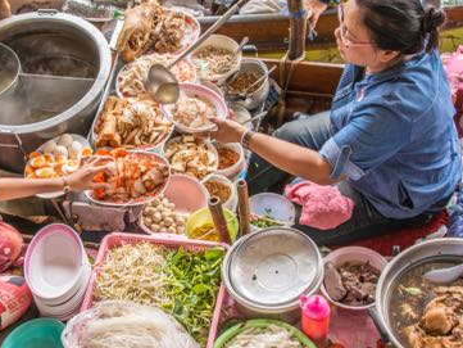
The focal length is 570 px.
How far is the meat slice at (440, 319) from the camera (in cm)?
227.9
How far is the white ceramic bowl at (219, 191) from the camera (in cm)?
334.2
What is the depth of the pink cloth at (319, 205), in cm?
297.1
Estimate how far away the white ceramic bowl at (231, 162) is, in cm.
349.2
